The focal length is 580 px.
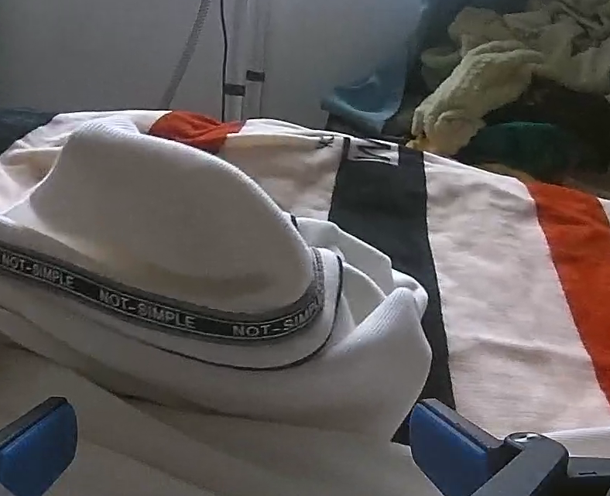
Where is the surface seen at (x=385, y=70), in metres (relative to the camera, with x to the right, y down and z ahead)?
(0.221, -0.470, 1.483)

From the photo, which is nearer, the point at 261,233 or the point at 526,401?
the point at 261,233

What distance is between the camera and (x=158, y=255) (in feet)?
0.681

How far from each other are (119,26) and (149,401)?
158.8 centimetres

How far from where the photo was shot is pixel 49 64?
1590 mm

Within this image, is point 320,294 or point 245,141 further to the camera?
point 245,141

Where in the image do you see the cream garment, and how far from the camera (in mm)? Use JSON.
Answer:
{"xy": [54, 271], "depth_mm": 210}

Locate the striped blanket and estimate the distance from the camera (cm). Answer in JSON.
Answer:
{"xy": [588, 271], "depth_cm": 46.1}

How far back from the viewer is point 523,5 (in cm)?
145.3

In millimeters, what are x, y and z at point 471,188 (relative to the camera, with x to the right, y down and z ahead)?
(166, -59, 556)

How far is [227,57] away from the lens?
4.738 ft

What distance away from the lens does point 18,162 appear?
460 millimetres

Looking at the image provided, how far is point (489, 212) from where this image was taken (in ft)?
1.716

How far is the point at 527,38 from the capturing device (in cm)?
132.2

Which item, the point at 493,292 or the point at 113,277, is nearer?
the point at 113,277

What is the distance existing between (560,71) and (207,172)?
4.223 feet

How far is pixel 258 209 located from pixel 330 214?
287mm

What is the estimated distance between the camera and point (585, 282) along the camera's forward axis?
1.468 feet

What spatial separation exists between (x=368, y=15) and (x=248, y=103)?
16.77 inches
